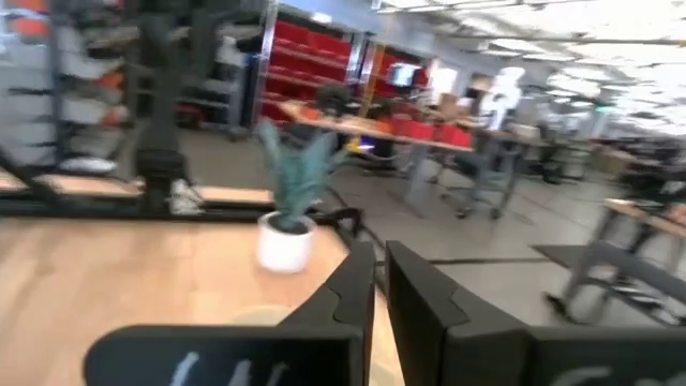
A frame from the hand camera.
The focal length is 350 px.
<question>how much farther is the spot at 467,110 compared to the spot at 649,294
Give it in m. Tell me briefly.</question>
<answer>1.49 m more distance.</answer>
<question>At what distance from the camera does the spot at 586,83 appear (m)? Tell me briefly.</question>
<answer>Roughly 4.64 m.</answer>
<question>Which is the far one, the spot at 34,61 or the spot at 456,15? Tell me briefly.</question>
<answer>That's the spot at 456,15.</answer>
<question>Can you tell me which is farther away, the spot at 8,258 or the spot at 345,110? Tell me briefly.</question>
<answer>It would be the spot at 345,110.</answer>
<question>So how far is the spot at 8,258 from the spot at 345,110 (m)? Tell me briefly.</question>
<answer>roughly 2.83 m</answer>
